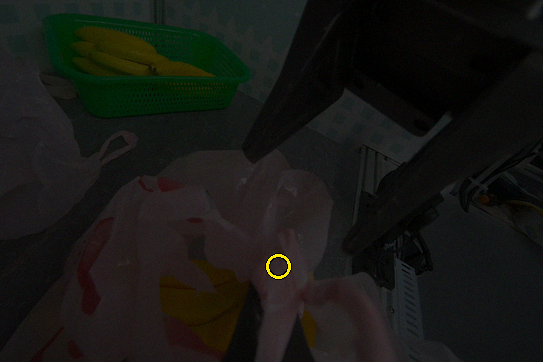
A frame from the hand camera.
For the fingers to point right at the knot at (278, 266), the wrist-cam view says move up.
